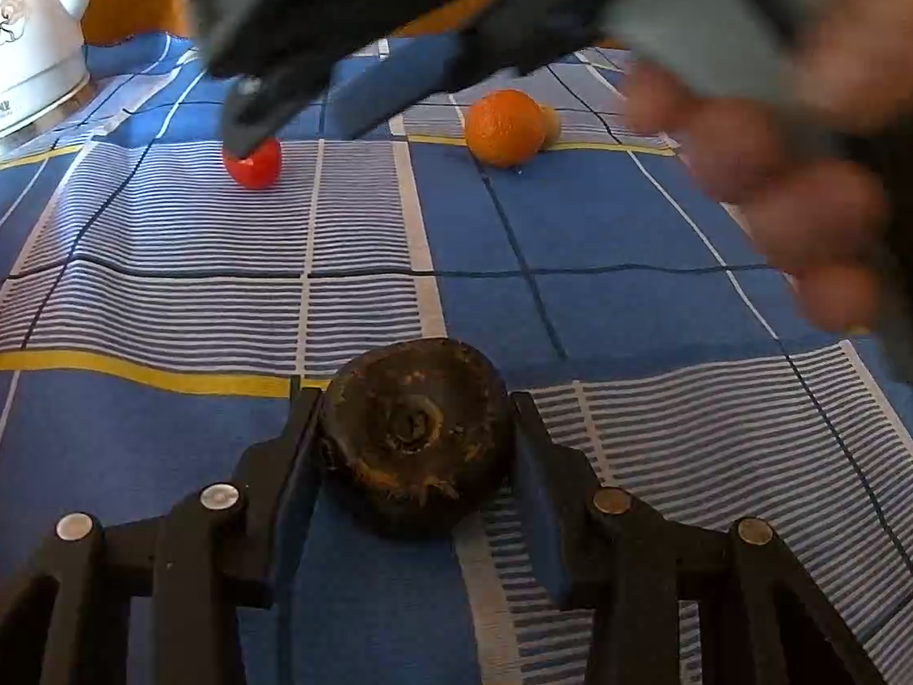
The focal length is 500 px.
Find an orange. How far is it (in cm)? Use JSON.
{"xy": [503, 128], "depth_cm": 22.0}
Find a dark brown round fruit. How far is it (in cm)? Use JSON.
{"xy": [418, 435], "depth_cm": 9.8}
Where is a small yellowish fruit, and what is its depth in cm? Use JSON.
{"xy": [550, 124], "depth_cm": 24.9}
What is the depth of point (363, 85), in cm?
15.6
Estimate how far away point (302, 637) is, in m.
0.08
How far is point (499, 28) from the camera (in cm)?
12.7
